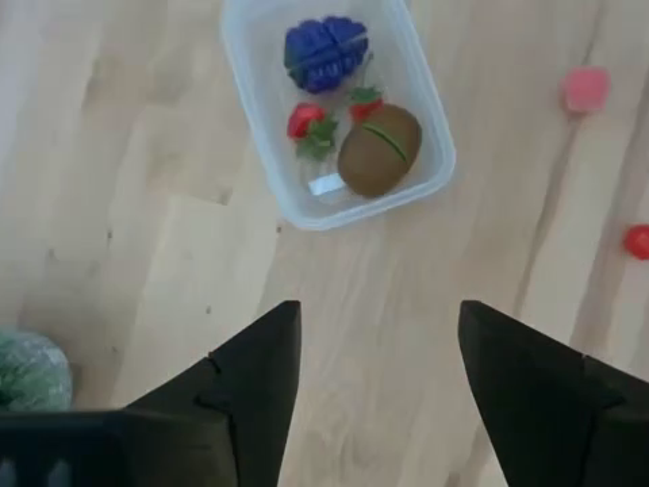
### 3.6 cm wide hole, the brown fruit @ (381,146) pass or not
No.

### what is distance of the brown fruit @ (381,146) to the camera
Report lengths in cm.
Roughly 29.0 cm.

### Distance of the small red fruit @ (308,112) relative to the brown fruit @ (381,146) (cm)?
Roughly 6.3 cm.

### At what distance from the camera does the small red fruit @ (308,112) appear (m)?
Roughly 0.313 m.

